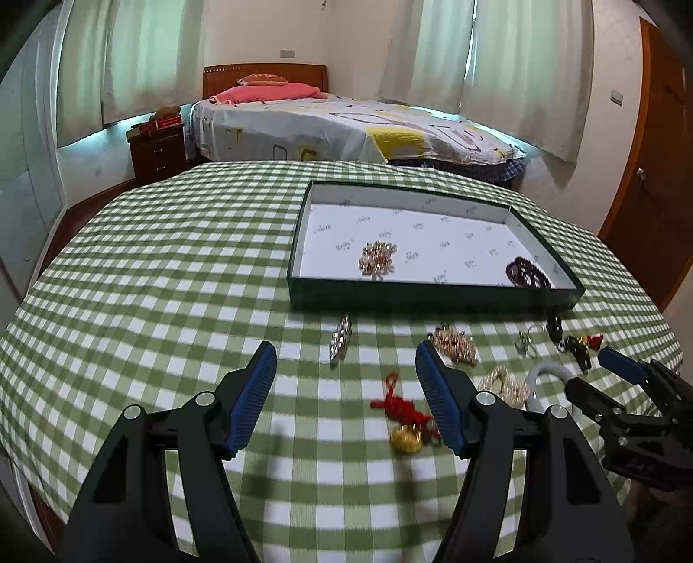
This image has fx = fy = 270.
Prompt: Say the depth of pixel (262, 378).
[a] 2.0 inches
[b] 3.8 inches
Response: b

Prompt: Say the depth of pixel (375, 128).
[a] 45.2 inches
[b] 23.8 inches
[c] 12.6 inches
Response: b

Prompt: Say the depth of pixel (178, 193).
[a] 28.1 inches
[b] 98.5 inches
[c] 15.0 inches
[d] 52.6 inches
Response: c

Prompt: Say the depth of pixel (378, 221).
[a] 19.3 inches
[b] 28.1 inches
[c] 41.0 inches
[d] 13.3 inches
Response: d

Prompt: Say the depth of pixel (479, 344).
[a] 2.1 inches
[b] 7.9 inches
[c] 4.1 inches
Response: b

